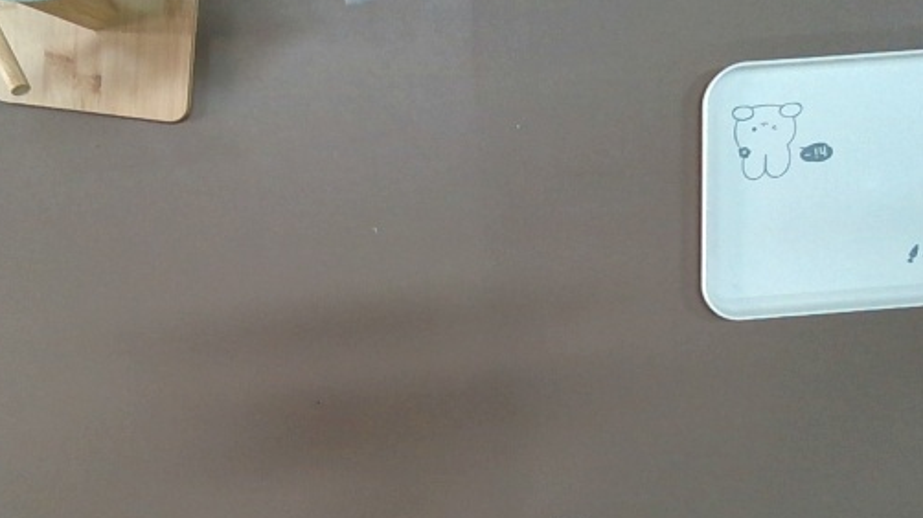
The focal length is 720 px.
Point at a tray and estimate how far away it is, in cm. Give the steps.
Pixel: (837, 195)
Edges: (838, 57), (838, 311)
Apparent size = 311 - 57 = 254 px
Real size: about 21.9 cm
Distance = focal length * real size / apparent size = 720 * 21.9 / 254 = 62.1 cm
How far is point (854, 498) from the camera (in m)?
0.663
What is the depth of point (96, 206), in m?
0.606
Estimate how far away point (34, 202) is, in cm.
60.4
